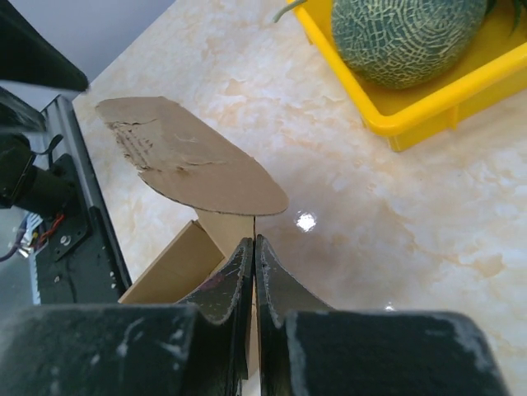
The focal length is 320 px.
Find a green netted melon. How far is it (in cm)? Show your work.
Pixel: (398, 43)
Edge pixels: (336, 44), (468, 44)
Span in the image = 468 - 336 = 132 px
Physical span: about 10.1 cm
Depth = focal length * physical span / span in the image = 320 * 10.1 / 132 = 24.5 cm
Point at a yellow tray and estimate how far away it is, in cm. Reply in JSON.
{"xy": [491, 72], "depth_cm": 22.1}
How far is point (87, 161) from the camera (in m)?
0.533
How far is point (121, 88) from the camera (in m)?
0.574
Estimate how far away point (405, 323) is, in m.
0.033
